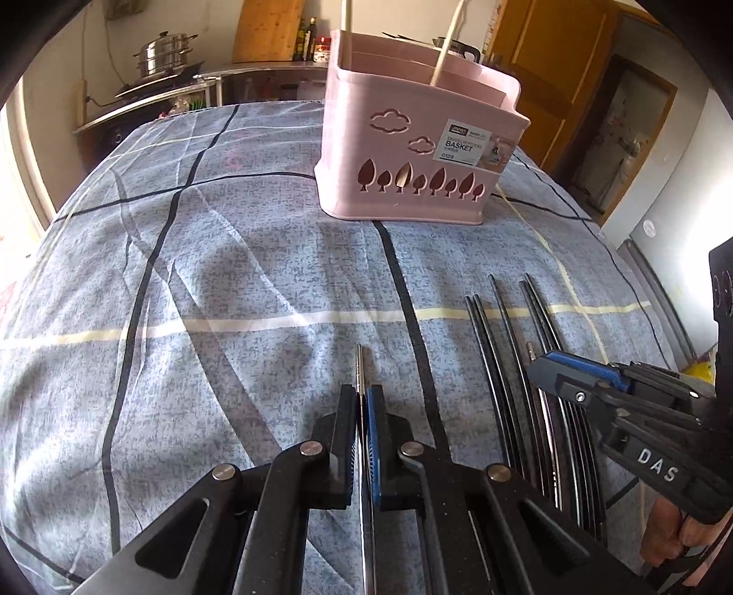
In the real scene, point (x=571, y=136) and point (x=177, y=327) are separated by 207.6 cm, point to point.
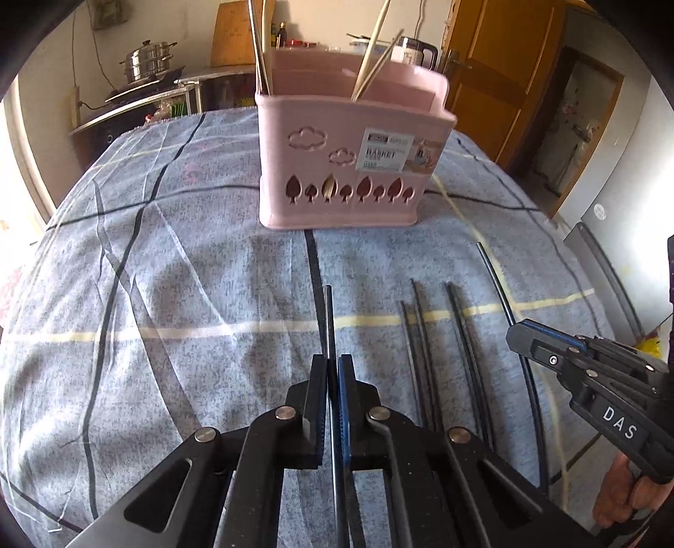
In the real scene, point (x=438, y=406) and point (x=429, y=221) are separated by 17.4 cm, point to point.
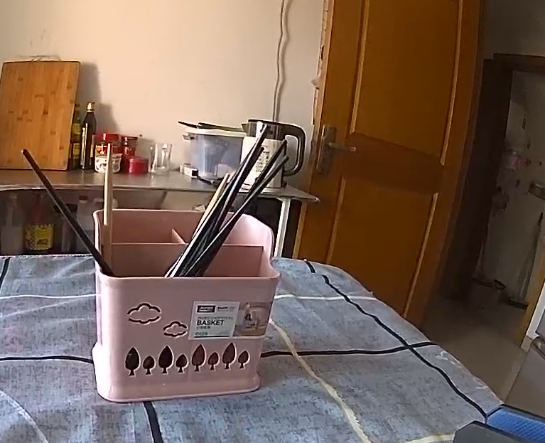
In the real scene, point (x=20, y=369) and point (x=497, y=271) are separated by 391.3 cm, point to point.
